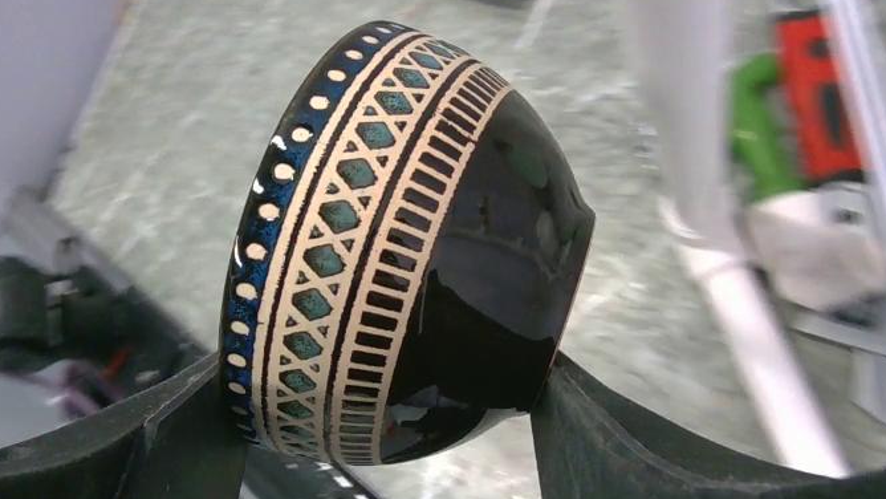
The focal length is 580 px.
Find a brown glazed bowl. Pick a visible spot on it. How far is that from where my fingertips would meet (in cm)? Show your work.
Where the fingertips would meet: at (392, 350), depth ≈ 14.9 cm
Brown glazed bowl: at (399, 242), depth ≈ 10.3 cm
Ahead = object depth − fingertip depth = 10.3 − 14.9 = -4.6 cm
Right of the fingertips ≈ 0.3 cm
Down from the fingertips ≈ -2.5 cm
Straight-line distance = √(ahead² + right² + down²) = √((-4.6)² + 0.3² + (-2.5)²) = 5.2 cm
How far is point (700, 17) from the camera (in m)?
0.13
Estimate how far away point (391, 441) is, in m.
0.08
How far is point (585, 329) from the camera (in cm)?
36.4
